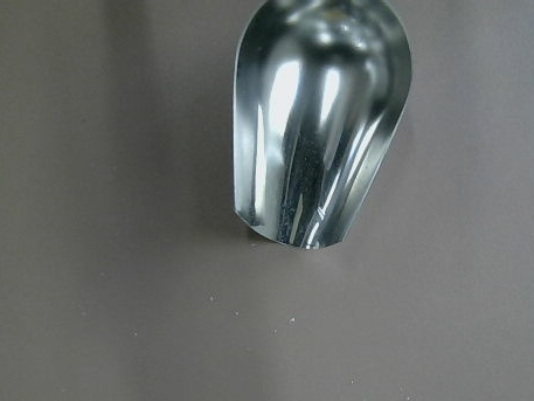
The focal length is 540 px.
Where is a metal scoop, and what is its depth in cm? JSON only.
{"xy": [318, 129], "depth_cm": 31.1}
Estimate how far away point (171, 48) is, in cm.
33.6
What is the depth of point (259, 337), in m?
0.344
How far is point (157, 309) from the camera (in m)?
0.346
